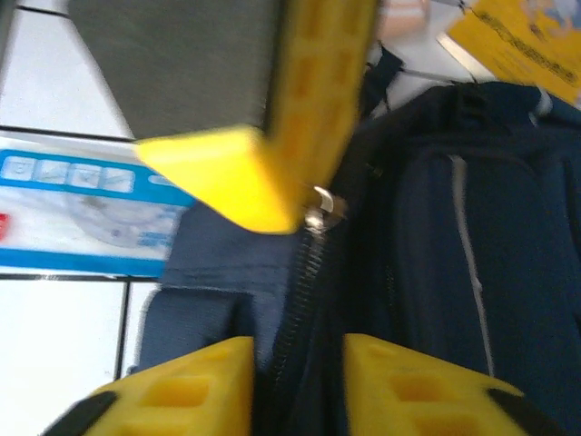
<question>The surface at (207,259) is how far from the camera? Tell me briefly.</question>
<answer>The estimated depth of the surface at (207,259) from the camera is 11.4 centimetres.</answer>
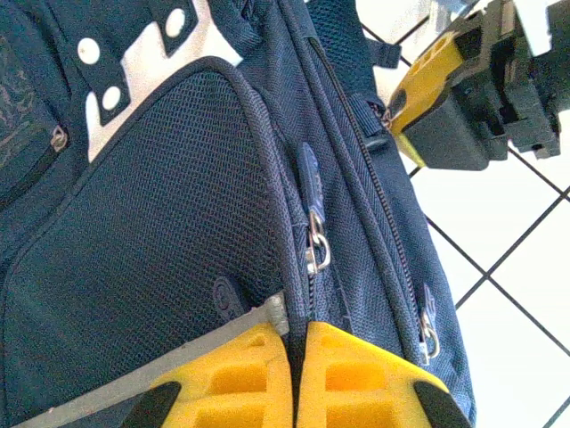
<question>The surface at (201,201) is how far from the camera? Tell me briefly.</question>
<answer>The estimated depth of the surface at (201,201) from the camera is 12.0 centimetres.</answer>
